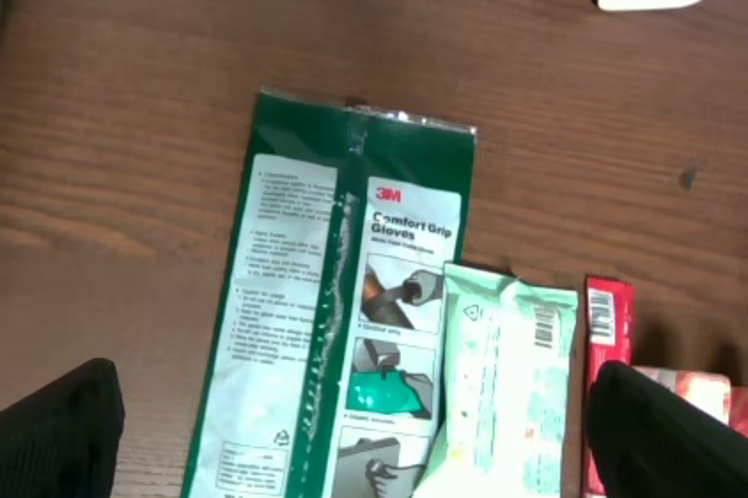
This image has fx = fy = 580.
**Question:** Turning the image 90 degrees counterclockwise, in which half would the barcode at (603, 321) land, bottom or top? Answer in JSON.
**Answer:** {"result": "top"}

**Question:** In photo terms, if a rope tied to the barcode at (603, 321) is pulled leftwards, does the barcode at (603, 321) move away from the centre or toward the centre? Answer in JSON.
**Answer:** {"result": "toward the centre"}

